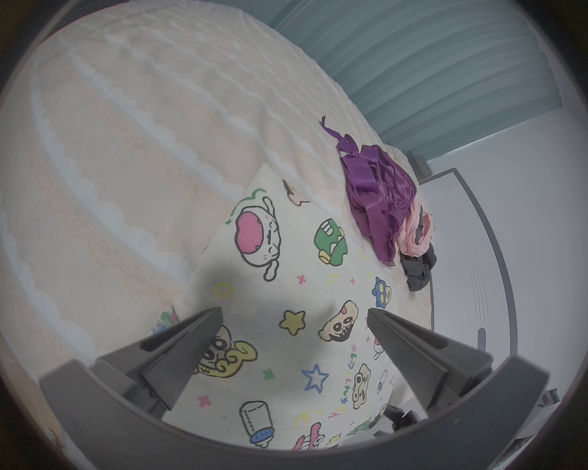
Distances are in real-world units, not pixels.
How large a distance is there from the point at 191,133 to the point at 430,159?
188.3 cm

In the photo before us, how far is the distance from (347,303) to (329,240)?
0.067 metres

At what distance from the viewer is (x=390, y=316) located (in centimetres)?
7.2

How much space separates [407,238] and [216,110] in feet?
1.461

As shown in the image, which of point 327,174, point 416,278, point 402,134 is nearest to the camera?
point 327,174

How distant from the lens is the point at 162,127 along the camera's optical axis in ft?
0.315

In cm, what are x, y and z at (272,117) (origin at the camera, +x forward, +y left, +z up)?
(19.5, 3.0, 17.0)

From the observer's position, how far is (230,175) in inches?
5.15

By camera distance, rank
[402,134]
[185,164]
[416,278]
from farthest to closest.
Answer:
1. [402,134]
2. [416,278]
3. [185,164]

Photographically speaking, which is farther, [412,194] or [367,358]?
[412,194]

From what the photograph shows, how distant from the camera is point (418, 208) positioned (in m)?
0.321

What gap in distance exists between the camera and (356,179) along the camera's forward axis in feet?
0.799

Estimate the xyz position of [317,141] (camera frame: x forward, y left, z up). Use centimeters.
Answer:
(25.5, -4.2, 16.5)

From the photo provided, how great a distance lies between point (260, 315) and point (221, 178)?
11.4 cm

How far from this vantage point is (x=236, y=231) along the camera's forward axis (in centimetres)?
11.2

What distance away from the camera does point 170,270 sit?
3.25 inches

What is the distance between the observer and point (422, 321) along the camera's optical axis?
48.7 cm

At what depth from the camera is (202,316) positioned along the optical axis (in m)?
0.072

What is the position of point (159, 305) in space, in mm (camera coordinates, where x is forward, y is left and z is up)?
(71, 79, -41)

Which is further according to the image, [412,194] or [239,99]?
[412,194]

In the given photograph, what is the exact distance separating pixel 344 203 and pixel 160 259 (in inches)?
9.60

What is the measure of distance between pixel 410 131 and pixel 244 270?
1755 millimetres
